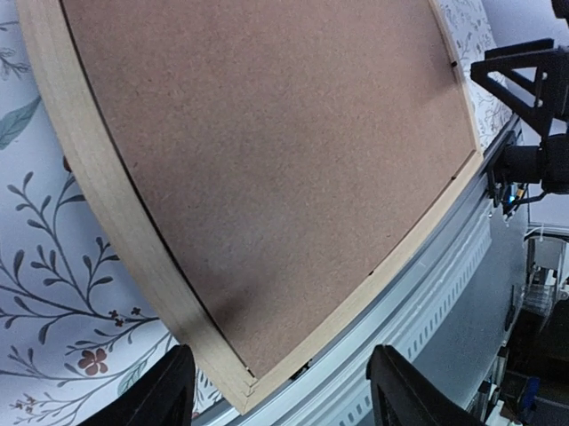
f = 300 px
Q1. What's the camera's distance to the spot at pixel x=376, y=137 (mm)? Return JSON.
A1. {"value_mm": 177}

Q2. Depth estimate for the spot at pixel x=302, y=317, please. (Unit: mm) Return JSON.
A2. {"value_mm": 148}

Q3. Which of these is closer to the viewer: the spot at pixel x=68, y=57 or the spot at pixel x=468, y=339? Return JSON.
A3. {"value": "spot at pixel x=68, y=57"}

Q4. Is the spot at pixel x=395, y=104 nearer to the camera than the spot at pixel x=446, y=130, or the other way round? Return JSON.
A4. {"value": "spot at pixel x=395, y=104"}

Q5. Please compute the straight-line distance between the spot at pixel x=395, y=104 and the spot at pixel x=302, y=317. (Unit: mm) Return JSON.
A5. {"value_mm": 150}

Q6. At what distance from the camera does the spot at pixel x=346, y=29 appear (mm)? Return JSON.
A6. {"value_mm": 161}

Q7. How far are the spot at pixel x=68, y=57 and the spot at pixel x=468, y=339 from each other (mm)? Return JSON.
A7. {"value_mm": 527}

